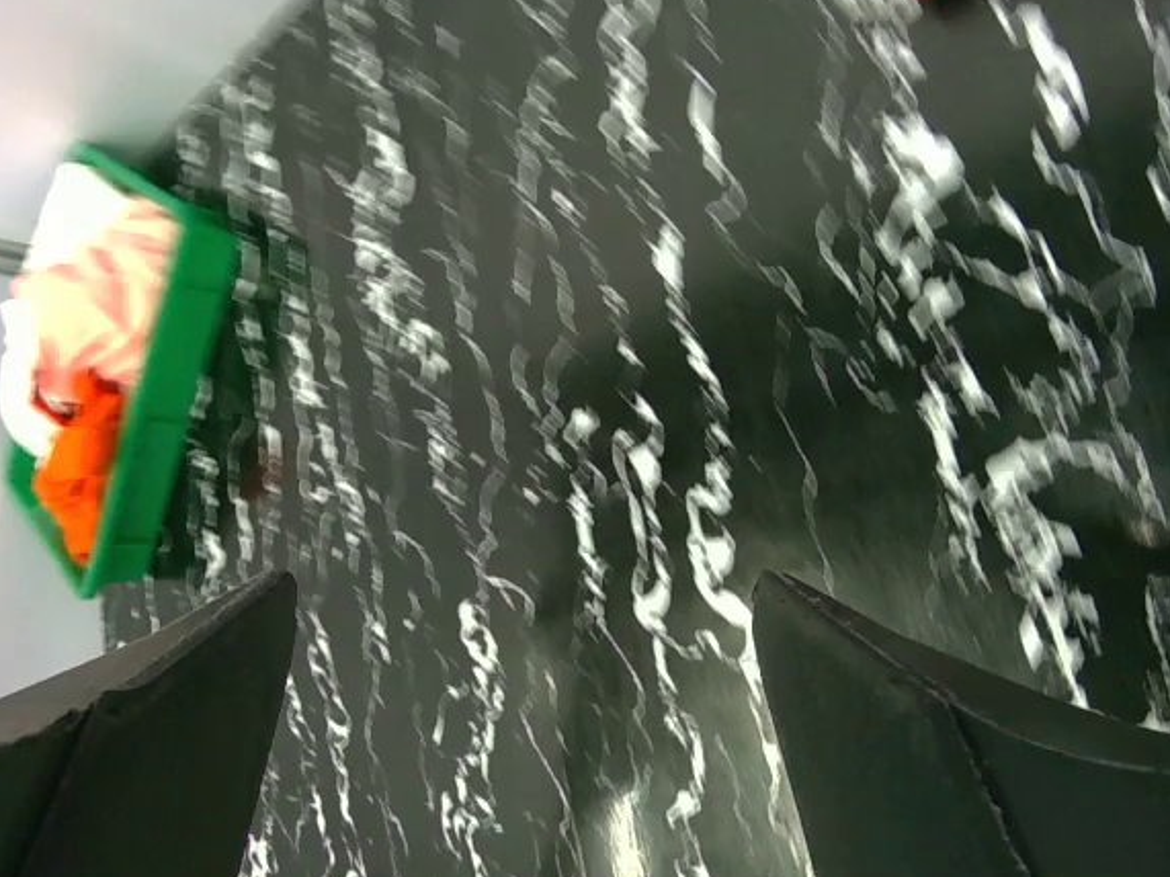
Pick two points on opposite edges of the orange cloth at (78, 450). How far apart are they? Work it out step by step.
Actual size ≈ 14.9 cm
Edges: (61, 528), (95, 376)
Size in the image = sqrt((95 - 61)^2 + (528 - 376)^2) = 156 px
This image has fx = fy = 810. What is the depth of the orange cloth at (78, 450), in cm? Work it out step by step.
Depth = focal length * actual size / size in the image = 810 * 14.9 / 156 = 77.4 cm
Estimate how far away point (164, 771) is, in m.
0.098
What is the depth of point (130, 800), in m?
0.089
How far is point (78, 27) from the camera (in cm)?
63.0
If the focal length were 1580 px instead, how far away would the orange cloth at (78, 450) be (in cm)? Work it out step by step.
Depth = focal length * actual size / size in the image = 1580 * 14.9 / 156 = 150.9 cm
